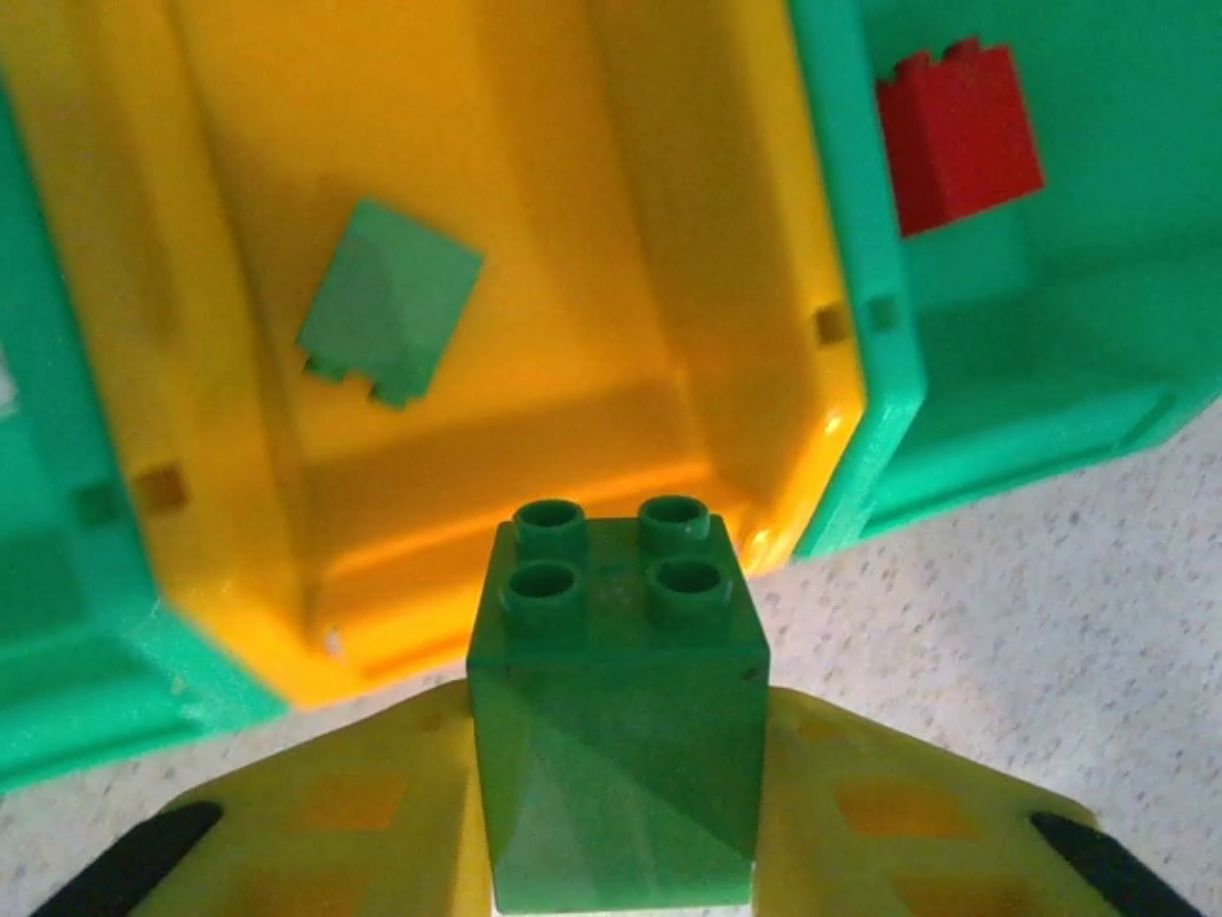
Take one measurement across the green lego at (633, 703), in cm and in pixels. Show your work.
Actual span ~ 3.0 cm
Edge pixels: (473, 709), (767, 699)
Span in the image = sqrt((767 - 473)**2 + (709 - 699)**2) = 294 px
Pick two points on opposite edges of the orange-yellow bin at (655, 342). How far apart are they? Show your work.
Actual span ~ 12.0 cm
Edge pixels: (95, 366), (828, 215)
Span in the image = sqrt((828 - 95)**2 + (366 - 215)**2) = 748 px
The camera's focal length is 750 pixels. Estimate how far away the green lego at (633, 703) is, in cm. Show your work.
Depth = focal length * actual span / span in the image = 750 * 3.0 / 294 = 7.7 cm
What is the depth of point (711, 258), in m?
0.160
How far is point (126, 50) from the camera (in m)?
0.132
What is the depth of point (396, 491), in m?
0.190
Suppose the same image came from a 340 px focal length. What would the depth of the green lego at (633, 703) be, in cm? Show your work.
Depth = focal length * actual span / span in the image = 340 * 3.0 / 294 = 3.5 cm
